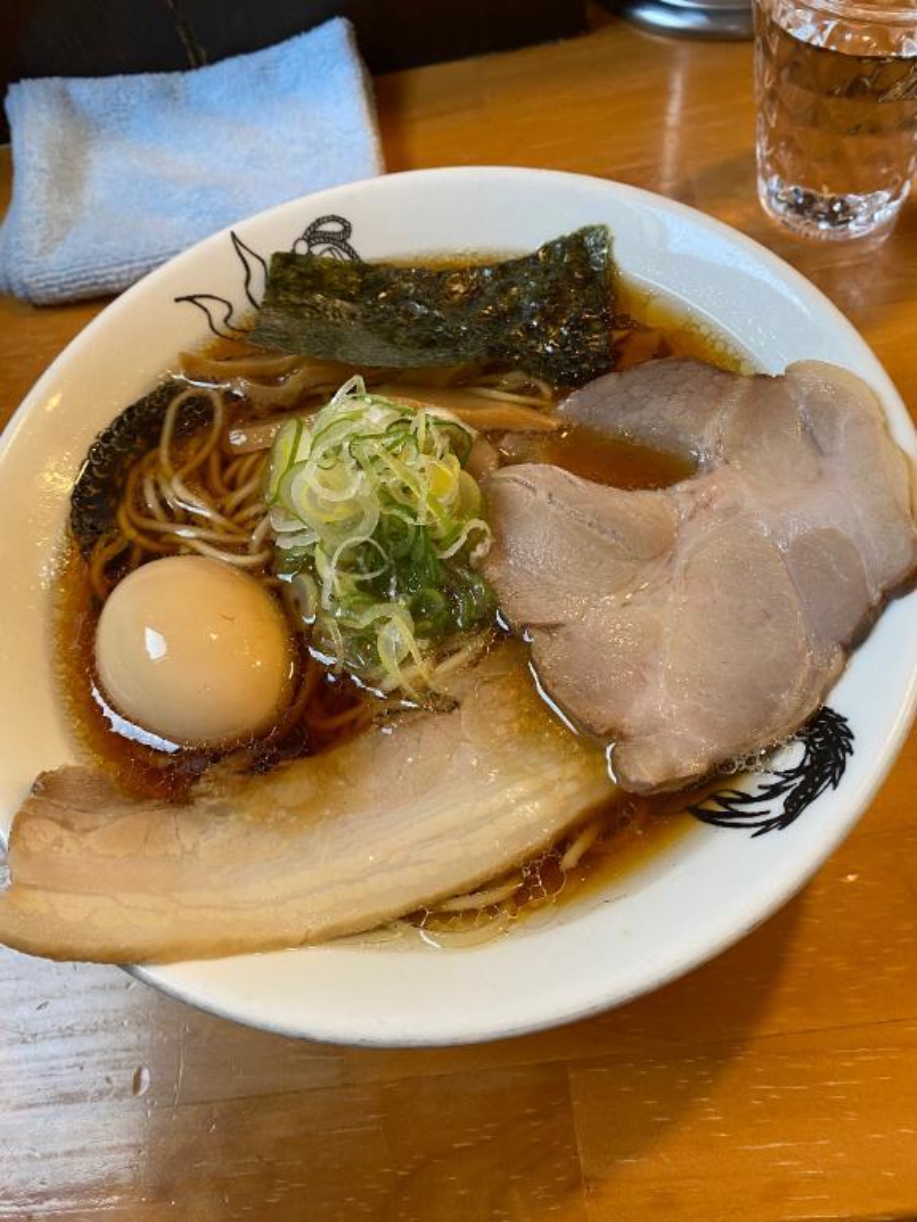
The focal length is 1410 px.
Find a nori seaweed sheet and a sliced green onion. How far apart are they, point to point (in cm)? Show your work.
Nori seaweed sheet: pixel (449, 311), depth ≈ 36.9 cm
Sliced green onion: pixel (379, 533), depth ≈ 32.1 cm
Offset in the image plane ≈ 6.3 cm
Depth offset = 36.9 − 32.1 = 4.8 cm
Total distance = √(offset in the image plane² + depth offset²) = √(6.3² + 4.8²) = 7.9 cm
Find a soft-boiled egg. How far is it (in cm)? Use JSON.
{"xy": [195, 651], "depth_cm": 31.6}
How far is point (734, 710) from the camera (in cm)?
30.4
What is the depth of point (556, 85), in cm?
45.7
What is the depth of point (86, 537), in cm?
34.4
